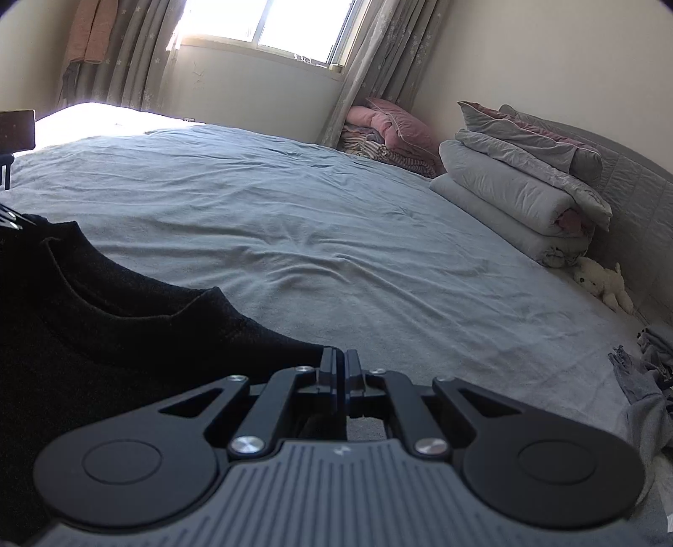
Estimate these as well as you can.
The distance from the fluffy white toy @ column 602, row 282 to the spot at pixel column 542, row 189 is 0.397 m.
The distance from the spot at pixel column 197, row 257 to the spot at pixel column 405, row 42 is 2.436 m.
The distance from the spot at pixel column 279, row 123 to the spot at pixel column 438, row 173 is 1.159 m.
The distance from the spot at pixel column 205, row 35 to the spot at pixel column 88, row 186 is 1.891 m.
